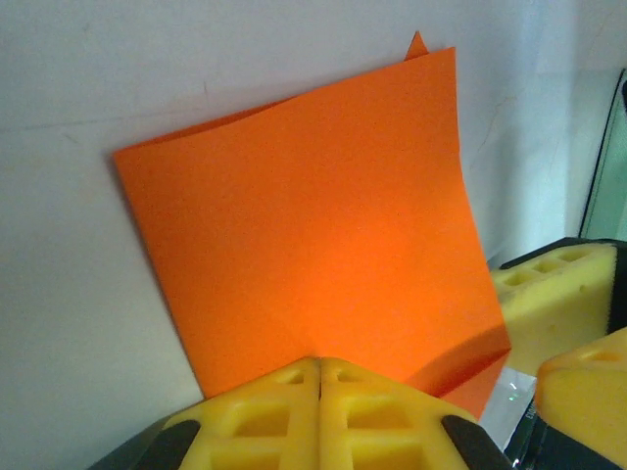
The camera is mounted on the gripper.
1. Which of pixel (544, 91) or the orange sheet at (313, 215) is the shorter distance from the camera? Reply in plain English.
In the comparison between pixel (544, 91) and the orange sheet at (313, 215), the closer to the camera is the orange sheet at (313, 215).
2. Which of pixel (432, 44) or pixel (579, 197) is the shorter distance from the camera? Reply in plain English.
In the comparison between pixel (432, 44) and pixel (579, 197), the closer to the camera is pixel (432, 44).
3. Which of pixel (332, 333) or pixel (113, 54) is the shorter distance from the camera? Reply in plain English.
In the comparison between pixel (332, 333) and pixel (113, 54), the closer to the camera is pixel (113, 54).
4. Which of pixel (541, 186) or pixel (584, 202) is the shorter distance from the camera? Reply in plain English.
In the comparison between pixel (541, 186) and pixel (584, 202), the closer to the camera is pixel (541, 186).
5. Estimate the true distance between the orange sheet at (313, 215) and pixel (544, 91). Reply in plain English.
Taking depth into account, the orange sheet at (313, 215) and pixel (544, 91) are 16.4 cm apart.
